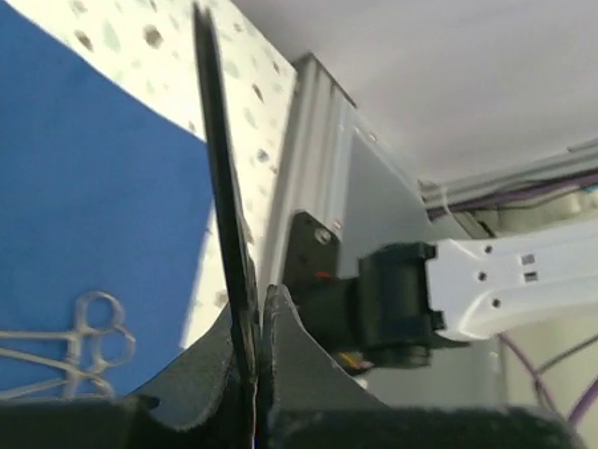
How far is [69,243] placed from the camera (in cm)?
30.4

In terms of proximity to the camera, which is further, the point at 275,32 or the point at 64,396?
the point at 275,32

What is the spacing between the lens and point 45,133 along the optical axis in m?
0.306

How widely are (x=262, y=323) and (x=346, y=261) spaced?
1.449 ft

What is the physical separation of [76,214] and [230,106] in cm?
19.3

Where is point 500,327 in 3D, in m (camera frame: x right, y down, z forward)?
(0.128, 0.065, 0.332)

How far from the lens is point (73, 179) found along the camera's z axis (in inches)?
12.40

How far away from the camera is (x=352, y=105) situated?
0.649 m

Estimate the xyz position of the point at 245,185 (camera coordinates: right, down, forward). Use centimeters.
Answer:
(-4.7, -3.5, 45.5)

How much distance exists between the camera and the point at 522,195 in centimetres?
68.2

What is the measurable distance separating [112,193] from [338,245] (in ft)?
0.843

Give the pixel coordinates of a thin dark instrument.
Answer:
(225, 160)

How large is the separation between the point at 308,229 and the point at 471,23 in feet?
0.888

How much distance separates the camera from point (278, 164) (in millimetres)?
499

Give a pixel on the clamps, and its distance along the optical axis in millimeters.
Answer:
(96,346), 305 millimeters

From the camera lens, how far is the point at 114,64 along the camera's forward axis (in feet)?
1.200

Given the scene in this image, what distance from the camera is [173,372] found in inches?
3.37

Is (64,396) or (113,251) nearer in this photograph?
(64,396)

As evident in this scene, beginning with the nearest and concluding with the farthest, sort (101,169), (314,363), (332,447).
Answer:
(332,447), (314,363), (101,169)
